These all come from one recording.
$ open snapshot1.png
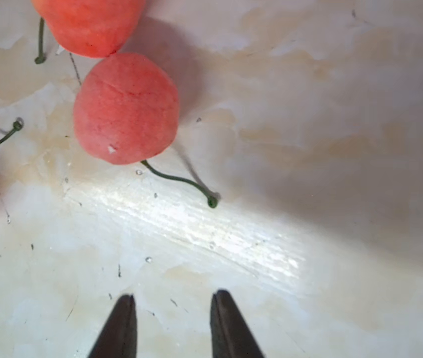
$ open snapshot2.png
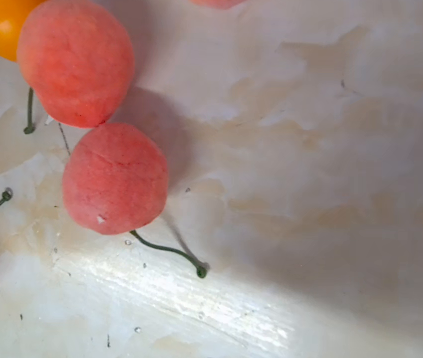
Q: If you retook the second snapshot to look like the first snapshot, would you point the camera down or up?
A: down
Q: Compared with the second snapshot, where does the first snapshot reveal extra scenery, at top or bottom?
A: bottom
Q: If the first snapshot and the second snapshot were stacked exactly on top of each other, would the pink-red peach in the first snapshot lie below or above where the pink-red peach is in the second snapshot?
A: above
